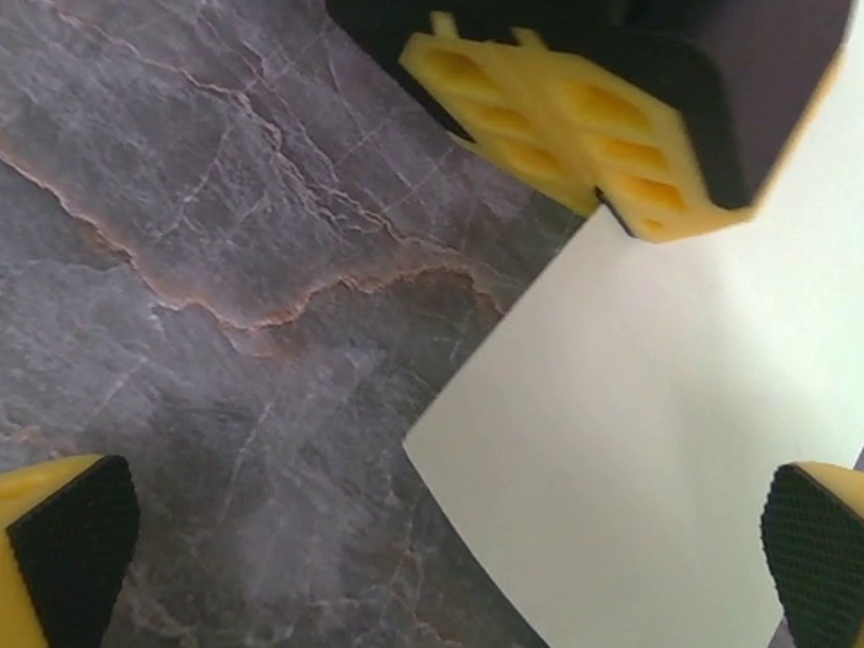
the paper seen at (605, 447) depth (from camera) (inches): 6
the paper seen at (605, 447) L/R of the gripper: right
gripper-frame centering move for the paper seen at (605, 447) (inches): right 1, down 1
